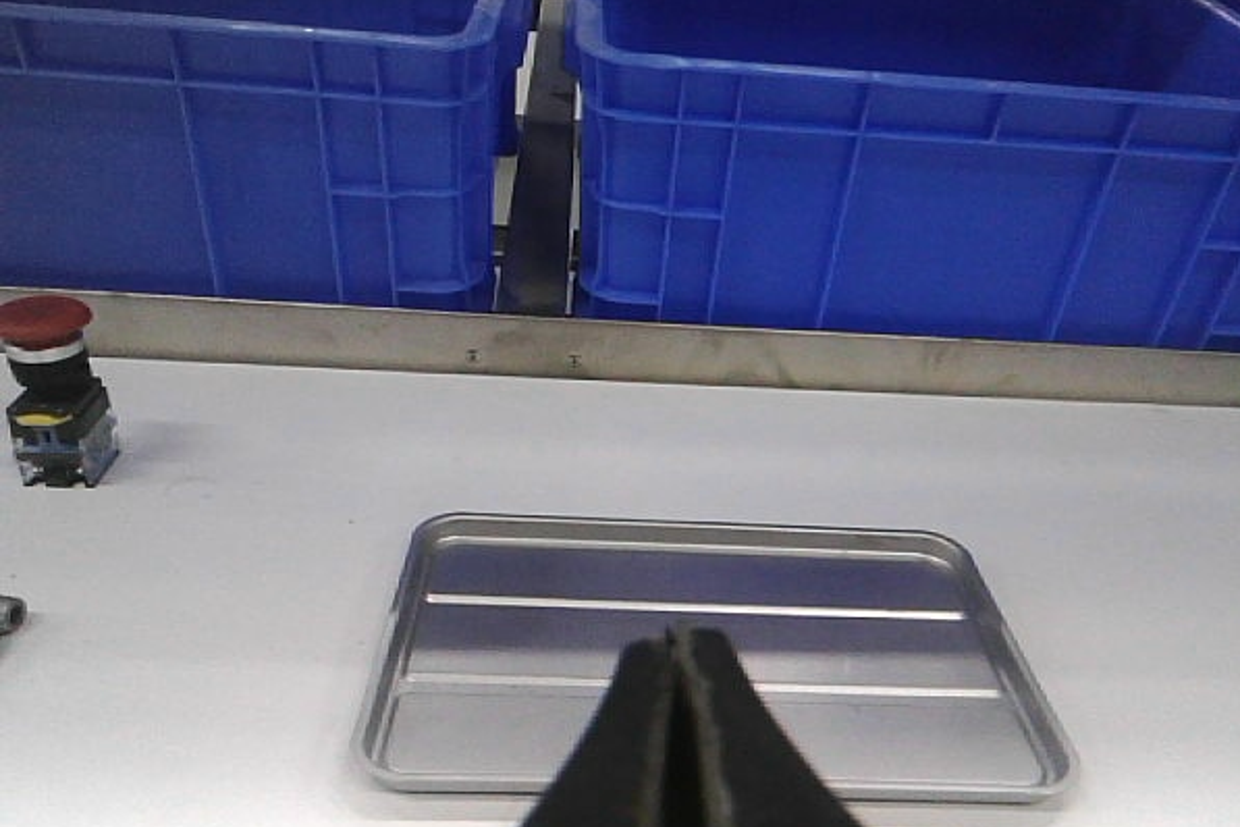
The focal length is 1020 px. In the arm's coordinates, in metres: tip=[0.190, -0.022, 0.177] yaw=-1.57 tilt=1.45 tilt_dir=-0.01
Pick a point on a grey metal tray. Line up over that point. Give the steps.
Grey metal tray: pixel (873, 661)
Where the gripper would land: below the picture
Offset right in the picture: about 0.084 m
Offset up in the picture: about 0.219 m
Picture right, in the arm's axes = (cos(yaw), sin(yaw)) = (cos(-1.57), sin(-1.57)) = (0.001, -1.000)
Picture up, in the arm's axes = (-sin(yaw), cos(yaw)) = (1.000, 0.001)
Move = offset right * picture right + offset up * picture up = 0.084 * (0.001, -1.000) + 0.219 * (1.000, 0.001) = (0.219, -0.084) m
New position = tip + move = (0.190, -0.022) + (0.219, -0.084) = (0.409, -0.106) m
Length of the move = sqrt(0.219^2 + (-0.084)^2) = 0.235 m
Already lined up (within 0.02 m)? 0.235 >= 0.02, so no
